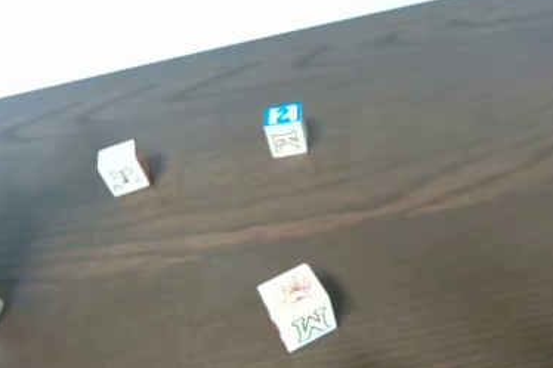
Query: A person facing toward the camera: which side of the white cube seen at (286, 130) is the white block seen at (121, 169) on for them, right or left?
Result: right
Query: If the image is cropped to the columns between its left edge and the white block seen at (121, 169)'s center, is the white cube seen at (286, 130)'s center inside the crop?
Result: no
